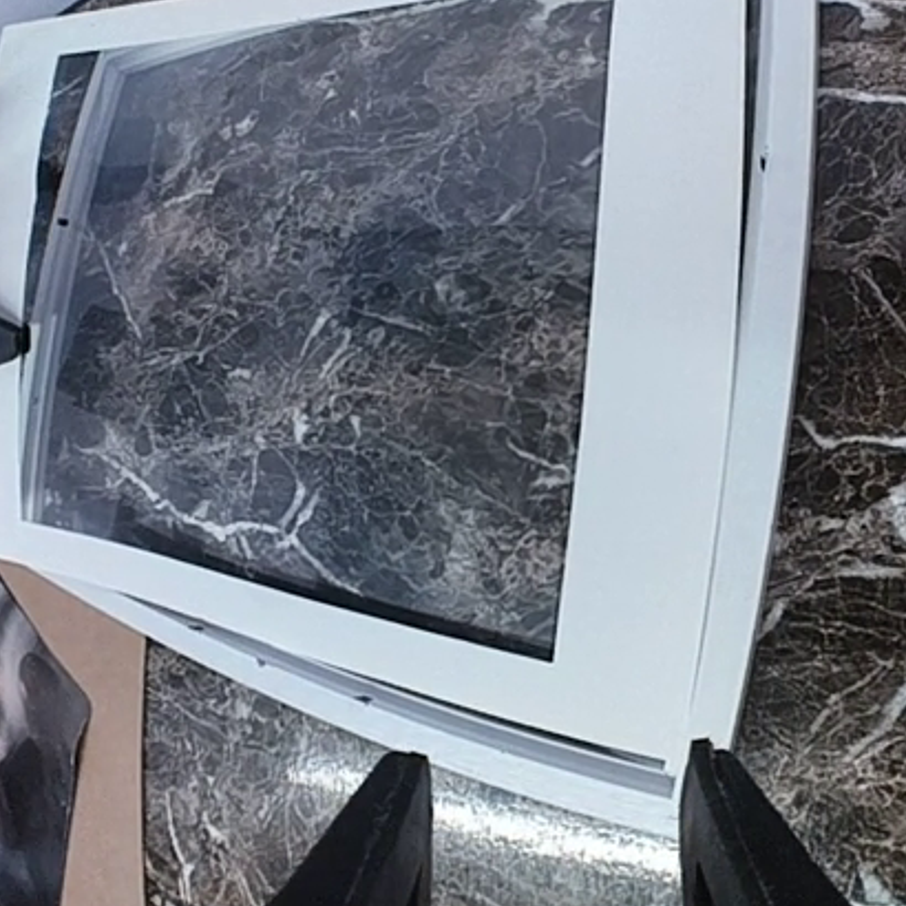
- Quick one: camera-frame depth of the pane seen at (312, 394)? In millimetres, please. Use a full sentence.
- The photo places the pane seen at (312, 394) at a depth of 311 mm.
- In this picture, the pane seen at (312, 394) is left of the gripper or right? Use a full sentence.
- Aligning the TCP with the pane seen at (312, 394) requires a shift to the left.
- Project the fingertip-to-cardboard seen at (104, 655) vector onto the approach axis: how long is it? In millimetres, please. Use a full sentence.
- To be level with the cardboard seen at (104, 655), the gripper must still advance 197 mm.
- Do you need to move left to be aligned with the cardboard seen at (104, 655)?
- yes
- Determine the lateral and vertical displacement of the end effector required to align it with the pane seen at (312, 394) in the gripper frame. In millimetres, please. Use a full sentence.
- To center the pane seen at (312, 394) on the tool axis, the gripper moves 104 mm to the left and 44 mm down.
